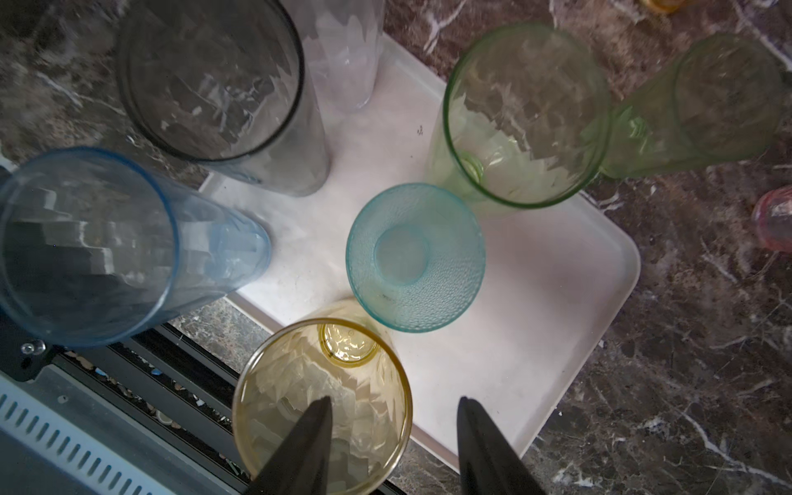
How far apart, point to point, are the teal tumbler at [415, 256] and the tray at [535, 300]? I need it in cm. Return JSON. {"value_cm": 18.2}
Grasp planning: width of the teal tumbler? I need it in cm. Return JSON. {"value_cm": 7.8}
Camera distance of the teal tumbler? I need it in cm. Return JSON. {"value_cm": 15.5}
